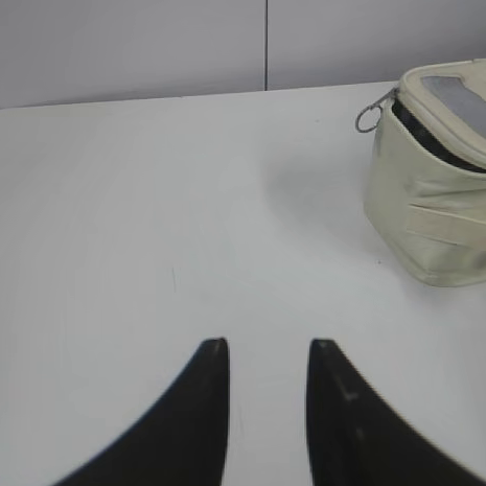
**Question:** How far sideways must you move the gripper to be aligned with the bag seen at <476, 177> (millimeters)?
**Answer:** right 148mm

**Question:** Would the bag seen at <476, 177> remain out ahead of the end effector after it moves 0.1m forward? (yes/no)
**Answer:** yes

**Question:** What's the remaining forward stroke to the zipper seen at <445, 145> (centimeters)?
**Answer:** 27.2cm

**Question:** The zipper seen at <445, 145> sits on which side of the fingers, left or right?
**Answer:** right

